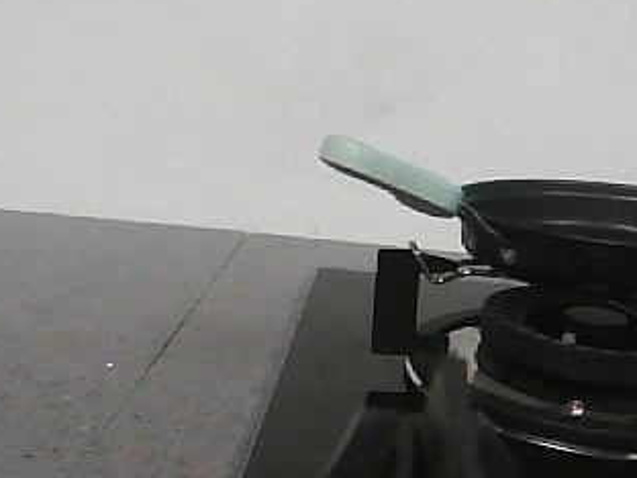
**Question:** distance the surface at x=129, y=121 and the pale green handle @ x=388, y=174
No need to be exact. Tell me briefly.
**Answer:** 37 cm or so.

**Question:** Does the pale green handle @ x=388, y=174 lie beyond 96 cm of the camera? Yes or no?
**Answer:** no

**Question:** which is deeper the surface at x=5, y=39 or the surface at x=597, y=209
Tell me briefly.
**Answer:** The more distant is the surface at x=5, y=39.

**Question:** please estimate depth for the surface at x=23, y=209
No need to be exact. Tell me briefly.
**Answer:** That's 77 cm.

